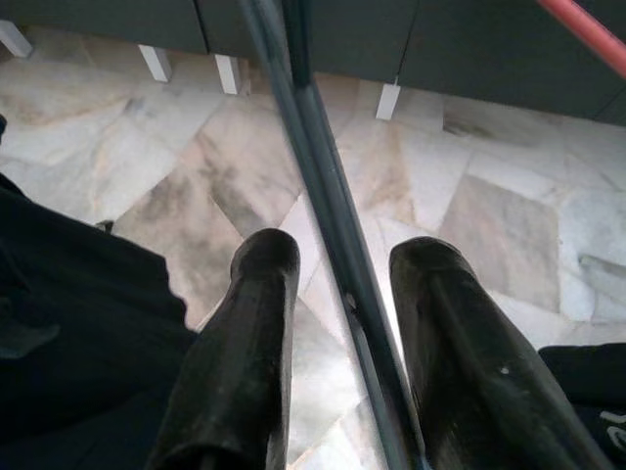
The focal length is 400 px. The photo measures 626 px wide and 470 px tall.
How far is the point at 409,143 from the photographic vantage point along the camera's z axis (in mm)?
964

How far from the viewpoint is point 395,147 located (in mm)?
959

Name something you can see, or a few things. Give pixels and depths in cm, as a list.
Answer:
- thin metal rod (333, 216): 8.2 cm

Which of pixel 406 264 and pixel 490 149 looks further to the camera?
pixel 490 149

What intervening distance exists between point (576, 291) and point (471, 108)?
0.499m

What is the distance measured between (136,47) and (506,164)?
1000 millimetres

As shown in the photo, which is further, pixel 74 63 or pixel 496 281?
pixel 74 63

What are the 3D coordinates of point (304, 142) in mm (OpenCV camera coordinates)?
(-3, -19, 85)

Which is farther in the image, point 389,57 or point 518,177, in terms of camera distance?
point 518,177

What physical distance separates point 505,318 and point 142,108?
107.7 centimetres

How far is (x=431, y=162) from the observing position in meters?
0.946

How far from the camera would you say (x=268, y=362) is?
0.062m

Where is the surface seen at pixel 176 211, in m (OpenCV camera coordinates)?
(-0.313, -0.045, 0.883)

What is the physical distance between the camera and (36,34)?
1064mm

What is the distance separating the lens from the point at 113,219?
874 millimetres

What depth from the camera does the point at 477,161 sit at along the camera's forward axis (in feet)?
3.115

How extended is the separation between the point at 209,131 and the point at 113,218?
0.300 meters

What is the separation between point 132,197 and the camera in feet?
2.937
